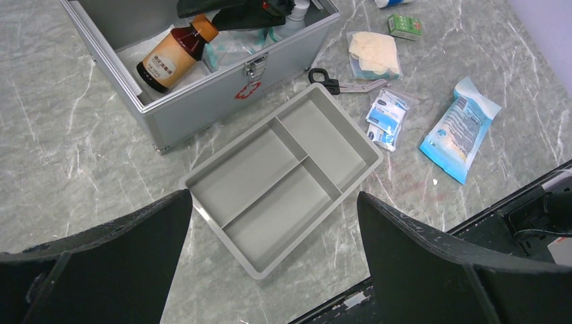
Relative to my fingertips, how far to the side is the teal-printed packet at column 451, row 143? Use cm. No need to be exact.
Right: 27 centimetres
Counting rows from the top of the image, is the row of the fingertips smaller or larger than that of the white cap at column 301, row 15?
Larger
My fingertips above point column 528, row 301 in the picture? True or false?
True
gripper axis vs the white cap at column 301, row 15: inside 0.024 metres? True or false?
False
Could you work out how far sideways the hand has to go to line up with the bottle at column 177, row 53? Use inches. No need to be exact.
Left: 5 inches
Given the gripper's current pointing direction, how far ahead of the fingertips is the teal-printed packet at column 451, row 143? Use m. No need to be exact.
0.24 metres
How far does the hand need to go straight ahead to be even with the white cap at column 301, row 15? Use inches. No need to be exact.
11 inches
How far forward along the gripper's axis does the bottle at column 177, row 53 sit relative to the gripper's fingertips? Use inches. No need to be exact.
8 inches
